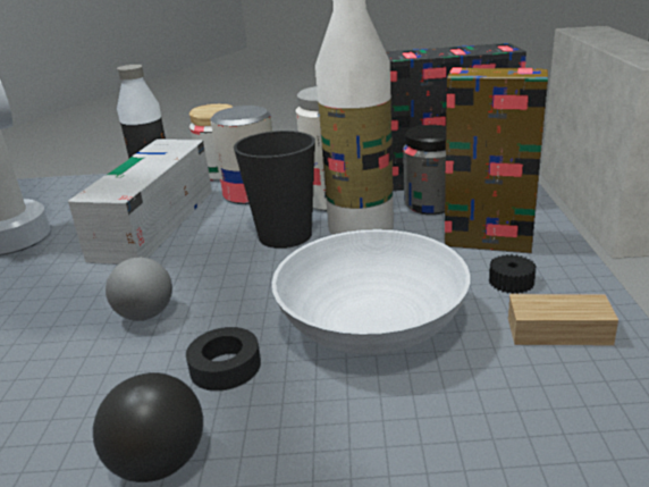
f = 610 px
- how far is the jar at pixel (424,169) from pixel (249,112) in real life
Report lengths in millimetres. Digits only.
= 233
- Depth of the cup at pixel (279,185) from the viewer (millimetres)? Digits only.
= 622
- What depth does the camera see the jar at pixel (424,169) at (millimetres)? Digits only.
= 682
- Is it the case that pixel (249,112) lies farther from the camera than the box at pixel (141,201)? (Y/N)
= Y
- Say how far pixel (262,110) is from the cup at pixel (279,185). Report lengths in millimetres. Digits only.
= 177
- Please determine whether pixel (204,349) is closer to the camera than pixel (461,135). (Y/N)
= Y
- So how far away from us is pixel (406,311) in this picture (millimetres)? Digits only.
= 535
